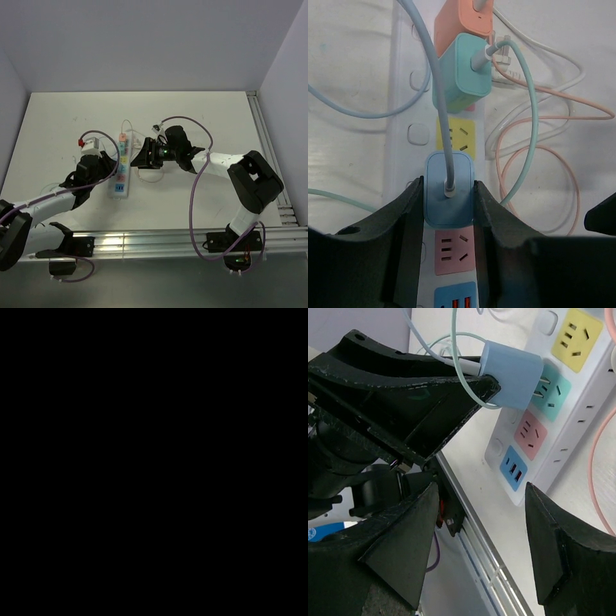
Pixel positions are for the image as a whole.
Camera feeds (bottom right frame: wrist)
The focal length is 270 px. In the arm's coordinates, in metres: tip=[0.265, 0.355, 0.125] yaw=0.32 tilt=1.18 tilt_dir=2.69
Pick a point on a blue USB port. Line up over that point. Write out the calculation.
Blue USB port: pixel (513, 468)
Going straight down, the gripper lands at: (608, 468)
Error right in the image ≈ -0.080 m
Error up in the image ≈ -0.012 m
Image right, in the arm's axes = (cos(yaw), sin(yaw)) = (cos(0.32), sin(0.32)) = (0.949, 0.315)
Image up, in the arm's axes = (-sin(yaw), cos(yaw)) = (-0.315, 0.949)
Move = error right × image right + error up × image up = -0.080 × (0.949, 0.315) + (-0.012) × (-0.315, 0.949) = (-0.072, -0.037) m
Goal = tip + move = (0.265, 0.355) + (-0.072, -0.037) = (0.193, 0.318) m
Length of the move = √((-0.072)² + (-0.037)²) = 0.081 m
Lined up already (within 0.02 m)? 0.081 ≥ 0.02, so no
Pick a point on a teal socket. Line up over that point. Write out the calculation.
Teal socket: pixel (547, 395)
Going straight down, the gripper lands at: (608, 468)
Error right in the image ≈ -0.037 m
Error up in the image ≈ 0.054 m
Image right, in the arm's axes = (cos(yaw), sin(yaw)) = (cos(0.32), sin(0.32)) = (0.949, 0.315)
Image up, in the arm's axes = (-sin(yaw), cos(yaw)) = (-0.315, 0.949)
Move = error right × image right + error up × image up = -0.037 × (0.949, 0.315) + 0.054 × (-0.315, 0.949) = (-0.052, 0.040) m
Goal = tip + move = (0.265, 0.355) + (-0.052, 0.040) = (0.213, 0.395) m
Length of the move = √((-0.052)² + 0.040²) = 0.066 m
Lined up already (within 0.02 m)? 0.066 ≥ 0.02, so no
